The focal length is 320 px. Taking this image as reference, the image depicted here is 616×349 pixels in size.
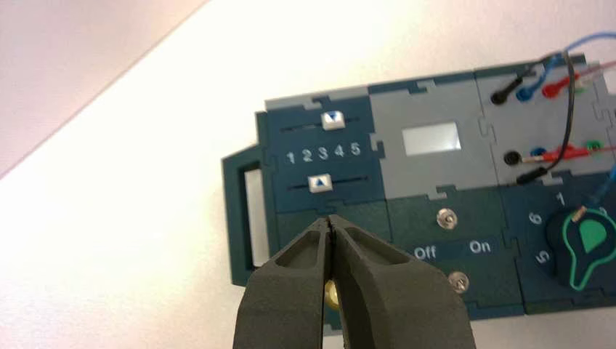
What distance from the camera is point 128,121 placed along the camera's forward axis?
40.9 cm

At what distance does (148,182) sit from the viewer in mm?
393

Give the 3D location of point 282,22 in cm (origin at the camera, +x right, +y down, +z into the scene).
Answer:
(-3.2, -20.1, 41.0)

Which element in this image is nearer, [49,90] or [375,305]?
[375,305]

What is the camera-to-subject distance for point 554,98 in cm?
27.9

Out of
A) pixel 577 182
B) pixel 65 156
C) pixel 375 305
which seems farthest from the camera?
pixel 65 156

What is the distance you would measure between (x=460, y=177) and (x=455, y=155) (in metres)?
0.020

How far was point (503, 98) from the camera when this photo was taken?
0.274m

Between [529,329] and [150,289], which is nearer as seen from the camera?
[529,329]

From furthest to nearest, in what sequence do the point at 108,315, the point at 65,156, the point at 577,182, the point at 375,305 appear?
the point at 65,156
the point at 108,315
the point at 577,182
the point at 375,305

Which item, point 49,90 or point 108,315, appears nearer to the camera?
point 108,315

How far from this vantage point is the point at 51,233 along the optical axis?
39.4cm

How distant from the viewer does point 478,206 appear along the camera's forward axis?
0.271 meters

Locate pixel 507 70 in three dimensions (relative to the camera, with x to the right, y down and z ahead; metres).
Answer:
(0.184, -0.097, 0.286)

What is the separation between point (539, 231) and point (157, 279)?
1.306 feet

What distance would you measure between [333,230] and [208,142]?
0.308m

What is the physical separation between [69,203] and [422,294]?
1.524ft

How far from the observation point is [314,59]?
1.306 feet

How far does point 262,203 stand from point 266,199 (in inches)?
3.68

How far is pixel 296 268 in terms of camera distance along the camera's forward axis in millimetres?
88

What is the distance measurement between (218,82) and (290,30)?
0.377 feet

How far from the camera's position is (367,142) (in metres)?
0.288

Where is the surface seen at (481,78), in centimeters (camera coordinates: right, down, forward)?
(16.0, -9.0, 28.8)
